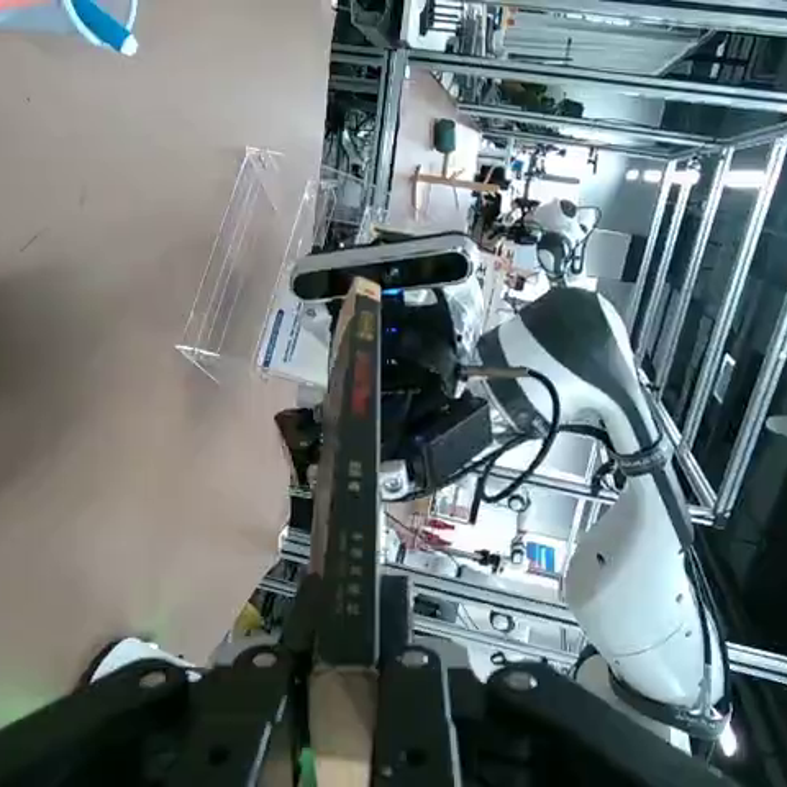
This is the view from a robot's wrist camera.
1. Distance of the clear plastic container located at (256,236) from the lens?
1006 mm
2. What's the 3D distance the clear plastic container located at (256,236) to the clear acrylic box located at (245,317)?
128 mm
